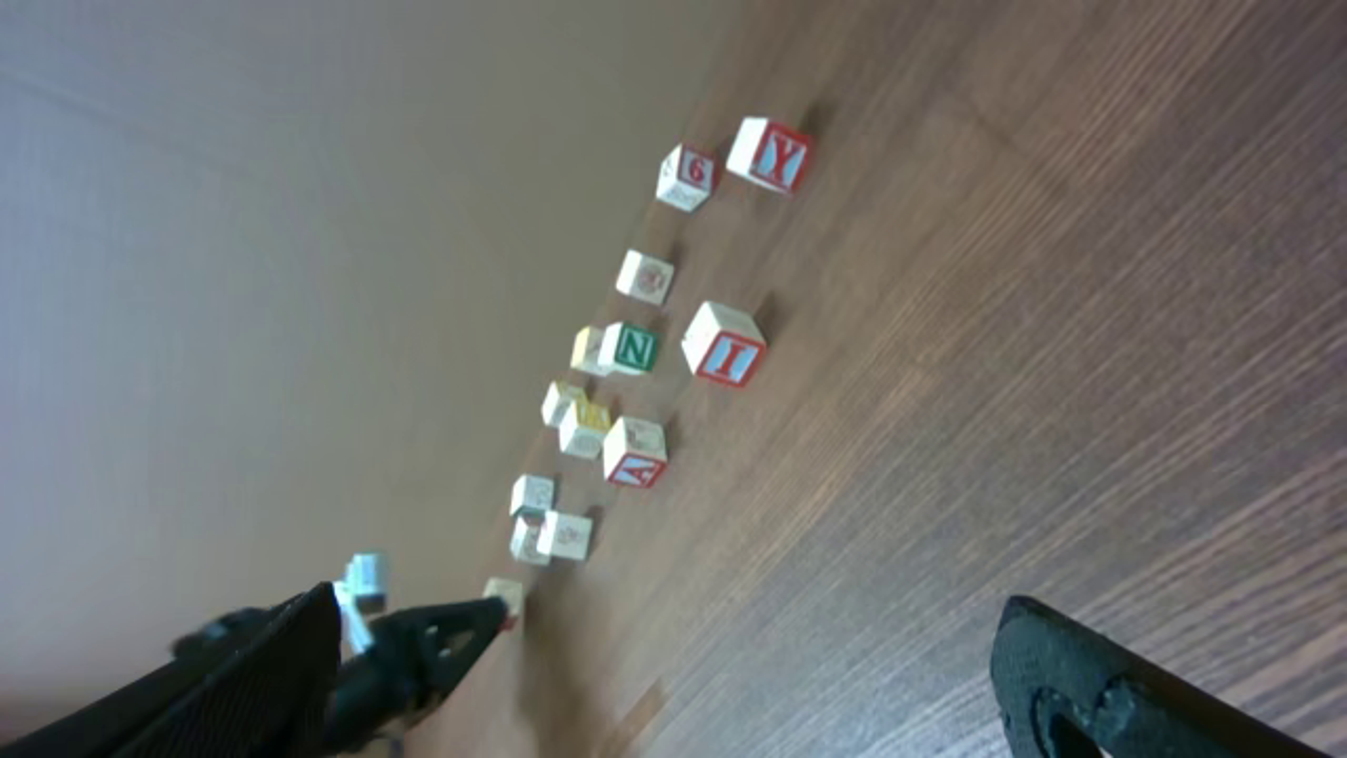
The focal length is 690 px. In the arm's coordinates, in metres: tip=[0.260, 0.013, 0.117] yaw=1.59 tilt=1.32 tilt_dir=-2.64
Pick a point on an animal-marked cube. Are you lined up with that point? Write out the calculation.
Animal-marked cube: at (722, 340)
Where the gripper would land if lowered vertically: (1189, 705)
Error right in the picture ≈ -0.136 m
Error up in the picture ≈ 0.181 m
Picture right, in the arm's axes = (cos(yaw), sin(yaw)) = (cos(1.59), sin(1.59)) = (-0.019, 1.000)
Picture up, in the arm's axes = (-sin(yaw), cos(yaw)) = (-1.000, -0.019)
Move = error right * picture right + error up * picture up = -0.136 * (-0.019, 1.000) + 0.181 * (-1.000, -0.019) = (-0.178, -0.139) m
Goal = tip + move = (0.260, 0.013) + (-0.178, -0.139) = (0.082, -0.126) m
Length of the move = sqrt((-0.178)^2 + (-0.139)^2) = 0.226 m
Lined up (within 0.02 m)? 0.226 >= 0.02, so no
